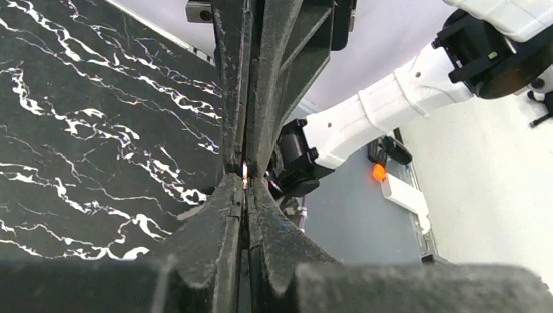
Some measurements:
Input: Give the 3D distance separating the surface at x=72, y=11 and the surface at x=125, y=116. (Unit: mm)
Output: 177 mm
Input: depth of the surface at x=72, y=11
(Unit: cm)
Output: 58.5 cm
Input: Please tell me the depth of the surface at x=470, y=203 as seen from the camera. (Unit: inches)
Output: 89.3 in
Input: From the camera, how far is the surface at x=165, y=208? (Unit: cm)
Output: 54.2 cm
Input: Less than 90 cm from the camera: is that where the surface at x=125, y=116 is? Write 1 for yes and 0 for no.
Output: 1
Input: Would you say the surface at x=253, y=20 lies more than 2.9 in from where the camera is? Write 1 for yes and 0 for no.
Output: 1
